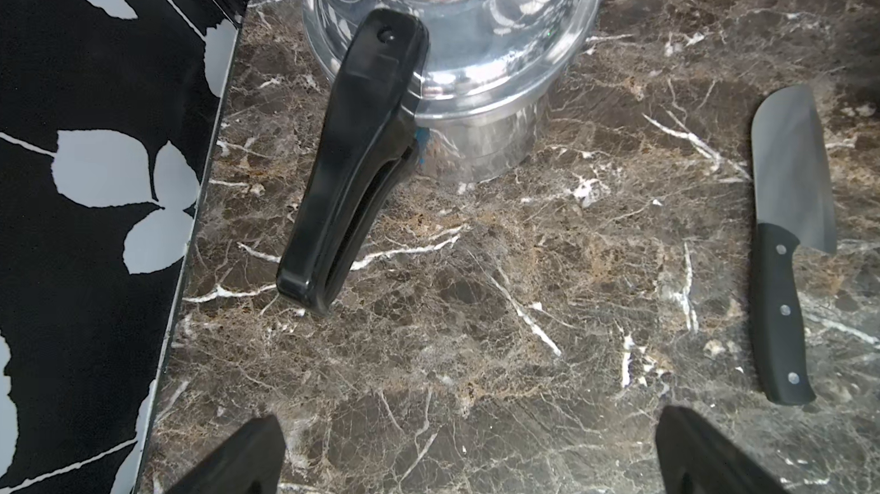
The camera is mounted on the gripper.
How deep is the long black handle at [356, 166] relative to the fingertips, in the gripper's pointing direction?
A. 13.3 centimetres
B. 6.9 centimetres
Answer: A. 13.3 centimetres
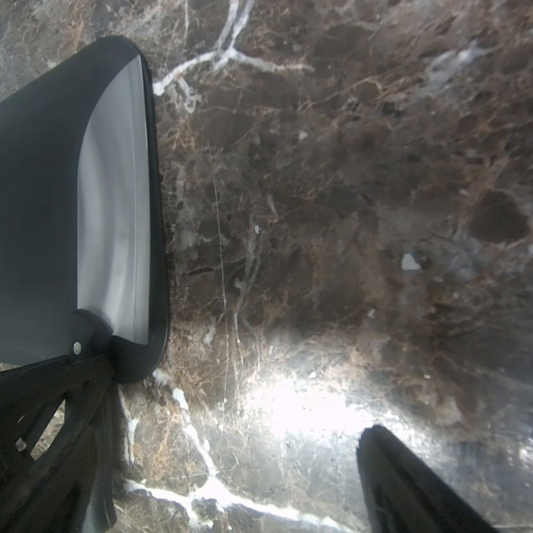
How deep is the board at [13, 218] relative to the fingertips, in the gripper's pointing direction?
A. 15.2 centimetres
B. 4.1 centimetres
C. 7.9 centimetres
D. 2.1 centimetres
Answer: A. 15.2 centimetres
